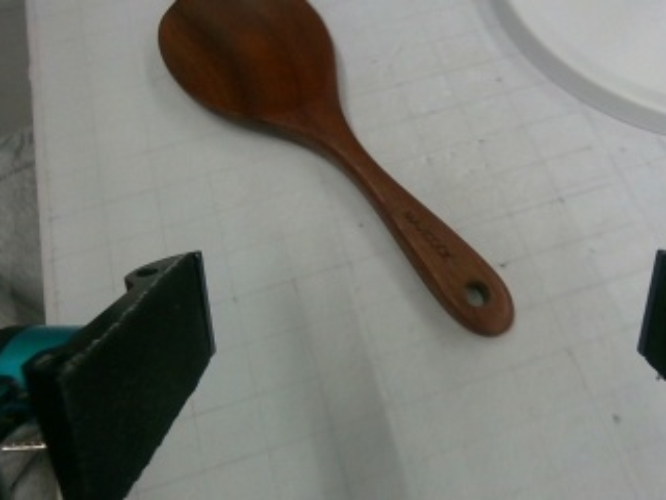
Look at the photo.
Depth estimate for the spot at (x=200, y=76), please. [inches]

8.3 in

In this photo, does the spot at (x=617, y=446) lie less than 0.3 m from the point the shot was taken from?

yep

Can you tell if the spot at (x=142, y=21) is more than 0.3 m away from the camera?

nope

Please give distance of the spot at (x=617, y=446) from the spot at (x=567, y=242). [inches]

3.1 in

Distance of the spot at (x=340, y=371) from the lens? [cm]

17.2 cm

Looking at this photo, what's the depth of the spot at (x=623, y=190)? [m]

0.183 m

